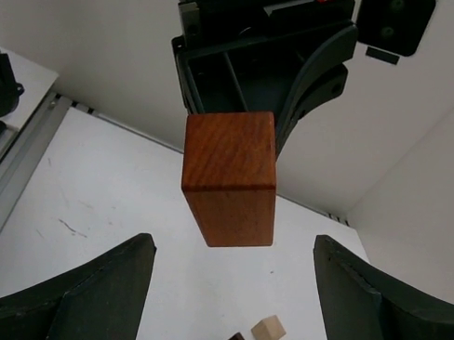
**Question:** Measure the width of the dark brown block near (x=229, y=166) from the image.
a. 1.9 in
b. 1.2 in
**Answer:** b. 1.2 in

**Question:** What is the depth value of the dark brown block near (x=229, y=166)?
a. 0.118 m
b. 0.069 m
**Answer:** a. 0.118 m

